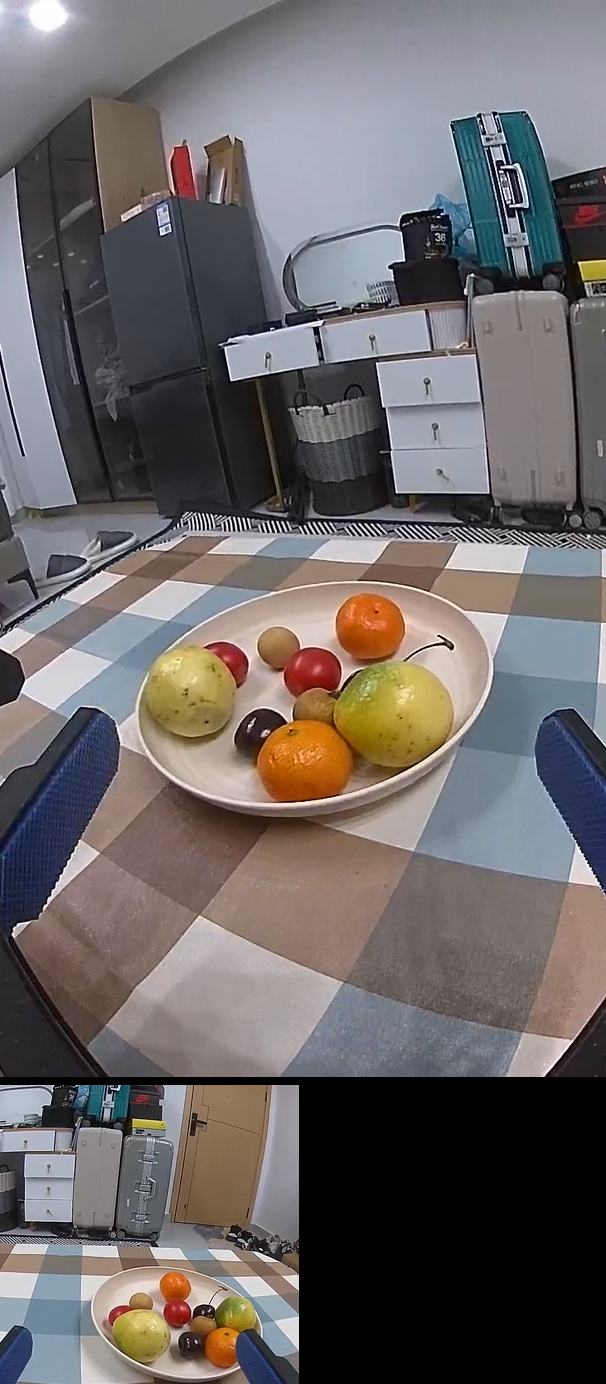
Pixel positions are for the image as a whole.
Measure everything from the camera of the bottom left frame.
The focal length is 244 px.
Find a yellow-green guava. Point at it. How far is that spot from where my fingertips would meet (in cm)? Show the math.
Where the fingertips would meet: pixel (132, 1321), depth: about 13.1 cm
Yellow-green guava: pixel (141, 1335), depth: about 23.6 cm
Forward = object depth - fingertip depth = 23.6 - 13.1 = 10.5 cm
Right of the fingertips: about 0.8 cm
Down from the fingertips: about 4.3 cm
Total distance = sqrt(forward^2 + right^2 + down^2) = sqrt(10.5^2 + 0.8^2 + 4.3^2) = 11.4 cm
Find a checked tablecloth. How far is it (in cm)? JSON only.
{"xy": [45, 1315], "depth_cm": 31.7}
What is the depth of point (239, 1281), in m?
0.479
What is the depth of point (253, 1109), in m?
2.266
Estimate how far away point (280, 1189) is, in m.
2.415
